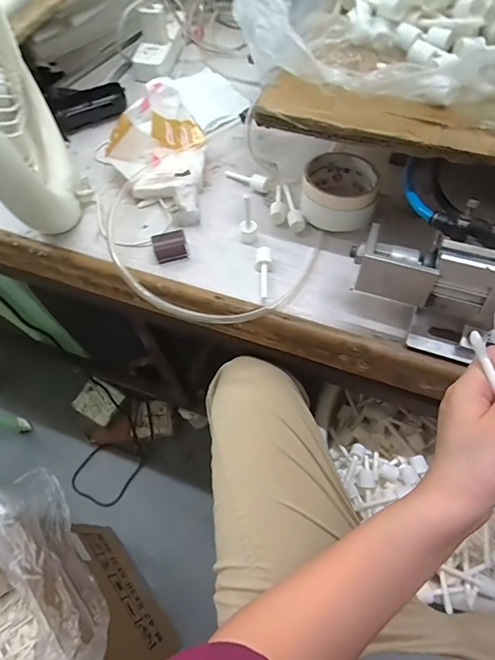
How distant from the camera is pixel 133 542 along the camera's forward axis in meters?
0.943

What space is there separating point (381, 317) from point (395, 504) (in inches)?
7.80

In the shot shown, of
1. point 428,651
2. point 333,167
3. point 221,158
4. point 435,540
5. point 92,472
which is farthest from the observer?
point 92,472

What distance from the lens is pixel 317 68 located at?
330mm

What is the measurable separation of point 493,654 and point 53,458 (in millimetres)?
1079

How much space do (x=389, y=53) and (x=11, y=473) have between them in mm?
1235

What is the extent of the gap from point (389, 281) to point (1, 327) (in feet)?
3.226

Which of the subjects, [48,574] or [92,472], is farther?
[92,472]

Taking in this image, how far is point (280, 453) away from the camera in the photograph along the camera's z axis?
388mm

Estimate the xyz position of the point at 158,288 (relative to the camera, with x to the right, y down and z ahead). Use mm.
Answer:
(-97, -45, 417)

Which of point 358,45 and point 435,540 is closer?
point 435,540

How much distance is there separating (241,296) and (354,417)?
0.959ft

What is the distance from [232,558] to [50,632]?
0.978ft

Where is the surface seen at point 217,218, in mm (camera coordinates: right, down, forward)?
(-37, -137, 472)

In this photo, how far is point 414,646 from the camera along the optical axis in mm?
341

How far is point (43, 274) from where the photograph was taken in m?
0.496

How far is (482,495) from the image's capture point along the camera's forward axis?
8.88 inches

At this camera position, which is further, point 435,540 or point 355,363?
point 355,363

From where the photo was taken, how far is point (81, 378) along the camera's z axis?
3.438 ft

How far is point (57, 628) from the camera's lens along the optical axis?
1.579ft

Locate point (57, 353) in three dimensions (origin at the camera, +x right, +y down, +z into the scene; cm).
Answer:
(-50.4, 6.3, 101.8)

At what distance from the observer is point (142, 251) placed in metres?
0.456

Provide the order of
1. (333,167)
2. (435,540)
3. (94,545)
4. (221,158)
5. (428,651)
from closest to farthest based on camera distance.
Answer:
1. (435,540)
2. (428,651)
3. (333,167)
4. (221,158)
5. (94,545)
